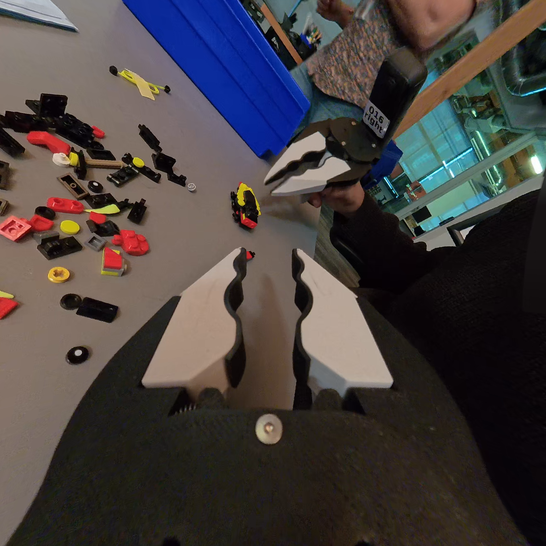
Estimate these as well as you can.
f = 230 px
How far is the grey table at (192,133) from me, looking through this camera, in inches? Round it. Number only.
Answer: 11
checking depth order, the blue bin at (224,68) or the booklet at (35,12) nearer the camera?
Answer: booklet
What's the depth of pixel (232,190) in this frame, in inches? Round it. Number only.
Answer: 11
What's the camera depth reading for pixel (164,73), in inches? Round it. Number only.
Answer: 12
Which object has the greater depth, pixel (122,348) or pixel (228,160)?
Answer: pixel (228,160)
